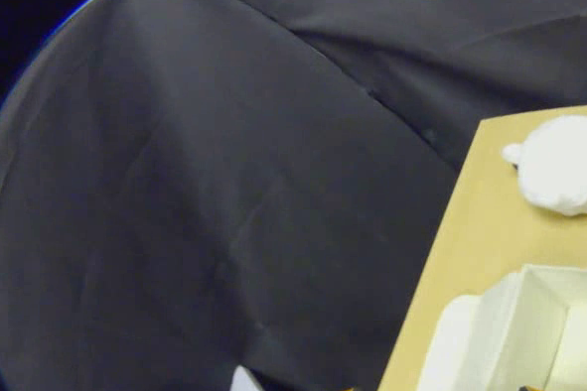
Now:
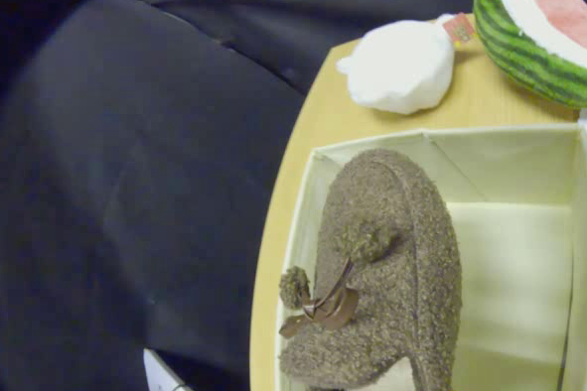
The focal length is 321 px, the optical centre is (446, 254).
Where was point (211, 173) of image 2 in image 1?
[347, 223]
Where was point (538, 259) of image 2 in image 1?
out of view
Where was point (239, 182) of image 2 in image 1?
[374, 236]
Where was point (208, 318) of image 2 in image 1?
[312, 355]
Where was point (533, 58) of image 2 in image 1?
out of view
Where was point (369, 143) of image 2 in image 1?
[580, 275]
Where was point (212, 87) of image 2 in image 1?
[355, 139]
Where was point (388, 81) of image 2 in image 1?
[567, 187]
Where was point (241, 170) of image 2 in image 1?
[378, 225]
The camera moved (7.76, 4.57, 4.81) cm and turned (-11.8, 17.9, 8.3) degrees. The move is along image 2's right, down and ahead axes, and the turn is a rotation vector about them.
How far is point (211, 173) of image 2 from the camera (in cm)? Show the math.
Same point in image 1: (347, 223)
Lens distortion: too large to triangulate
Estimated depth ≈ 64.2 cm
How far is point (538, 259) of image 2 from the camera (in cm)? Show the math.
Same point in image 1: out of view, so can't triangulate
Estimated depth ≈ 29.7 cm
